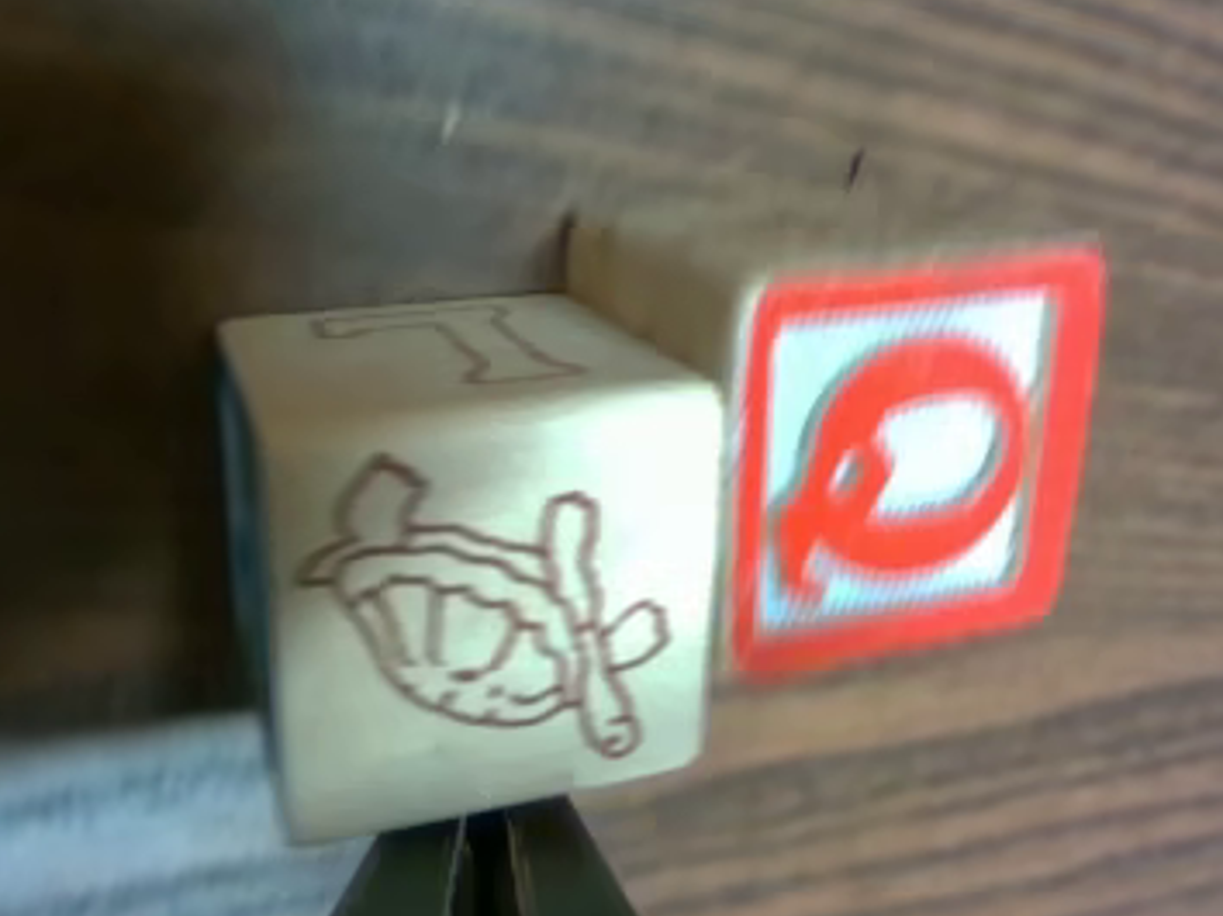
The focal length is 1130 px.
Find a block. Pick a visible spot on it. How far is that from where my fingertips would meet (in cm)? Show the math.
Where the fingertips would meet: at (478, 815), depth ~ 9.5 cm
Block: at (471, 447), depth ~ 6.9 cm
Forward = object depth - fingertip depth = 6.9 - 9.5 = -2.6 cm
Right of the fingertips ~ 0.0 cm
Down from the fingertips ~ -3.2 cm
Total distance = sqrt(forward**2 + right**2 + down**2) = sqrt((-2.6)**2 + 0.0**2 + (-3.2)**2) = 4.1 cm
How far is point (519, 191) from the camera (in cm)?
9.7
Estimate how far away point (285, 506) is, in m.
0.07
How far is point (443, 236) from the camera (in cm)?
9.6
